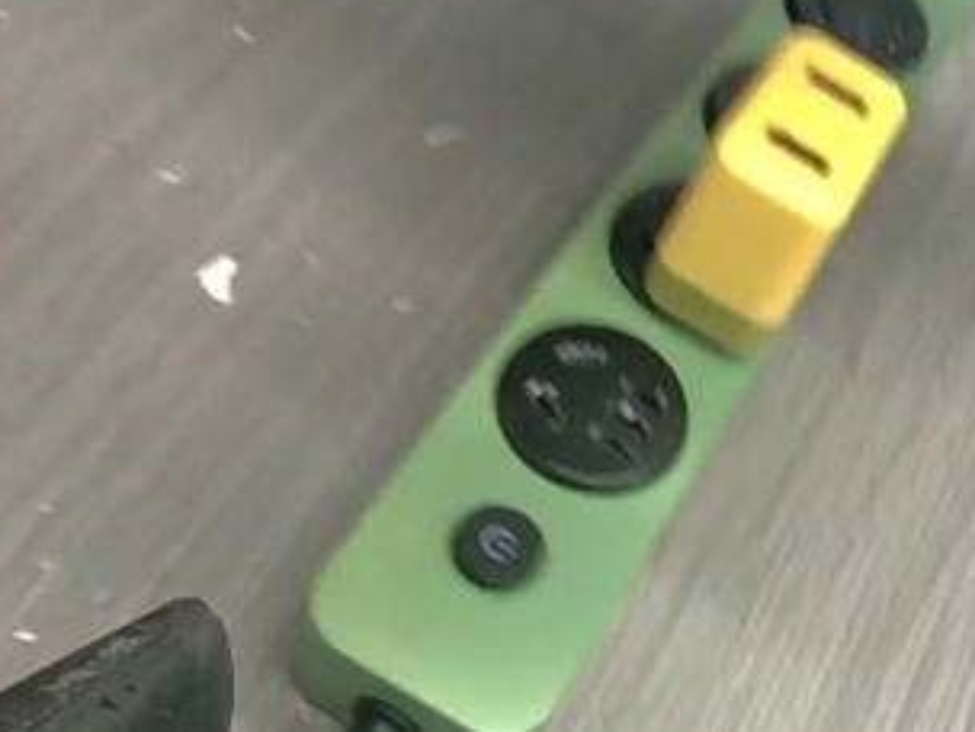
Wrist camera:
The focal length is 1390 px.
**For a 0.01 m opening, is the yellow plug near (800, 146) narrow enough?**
No

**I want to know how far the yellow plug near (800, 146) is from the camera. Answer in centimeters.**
23.9

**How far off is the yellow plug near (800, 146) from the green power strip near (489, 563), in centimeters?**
8.9

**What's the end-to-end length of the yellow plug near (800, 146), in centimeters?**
5.8

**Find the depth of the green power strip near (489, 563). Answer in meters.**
0.235

